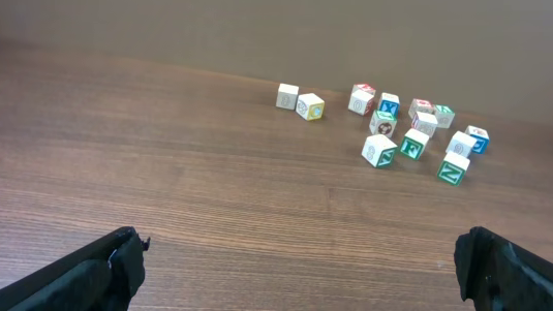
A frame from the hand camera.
Q: To push the plain cube seen at x=379, y=149 off the nearer of the photo's left and right edges, which side of it do I poke, left or right?
A: left
Q: Would the left arm have the shorter reach to the plain cube seen at x=379, y=149, if arms stood at the photo's left and right edges?
A: no
Q: Should someone push the green-marked cube seen at x=455, y=164 leftward, as the camera sees it, to bring it within the gripper's reach?
A: yes
Q: To spot the green-marked cube seen at x=455, y=164 near the end of an edge-to-edge sweep of the photo, should the sweep begin at the left or right edge?
A: left
